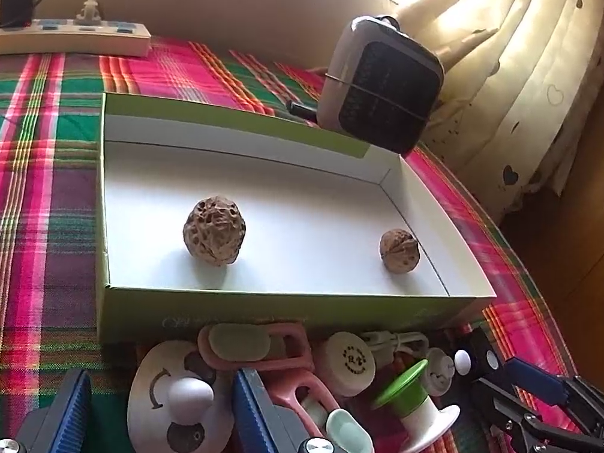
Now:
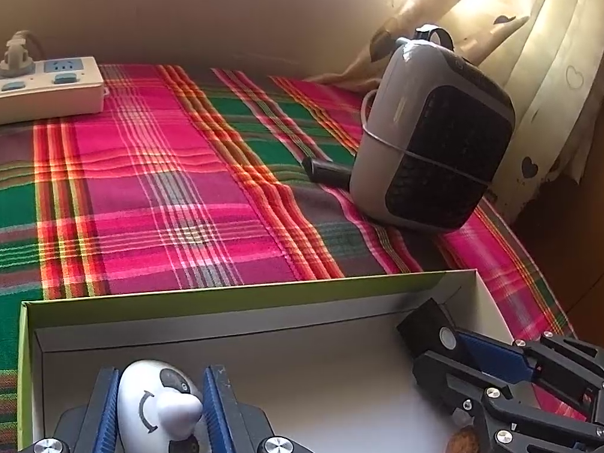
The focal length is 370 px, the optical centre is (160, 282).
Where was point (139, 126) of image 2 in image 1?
[172, 67]
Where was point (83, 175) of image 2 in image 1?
[135, 80]
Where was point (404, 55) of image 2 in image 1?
[352, 26]
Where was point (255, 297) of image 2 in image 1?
[237, 116]
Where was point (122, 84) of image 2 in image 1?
[161, 47]
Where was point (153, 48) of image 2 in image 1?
[185, 30]
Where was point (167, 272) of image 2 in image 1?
hidden
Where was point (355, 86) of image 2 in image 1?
hidden
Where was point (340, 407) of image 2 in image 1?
[295, 198]
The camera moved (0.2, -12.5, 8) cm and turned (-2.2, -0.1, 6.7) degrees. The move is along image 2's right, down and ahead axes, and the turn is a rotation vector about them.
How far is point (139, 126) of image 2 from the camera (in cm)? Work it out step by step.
Match in image 1: (172, 67)
Lens distortion: too large to triangulate
Depth ≈ 25.9 cm
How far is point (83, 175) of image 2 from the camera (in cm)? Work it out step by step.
Match in image 1: (135, 80)
Lens distortion: too large to triangulate
Depth ≈ 21.2 cm
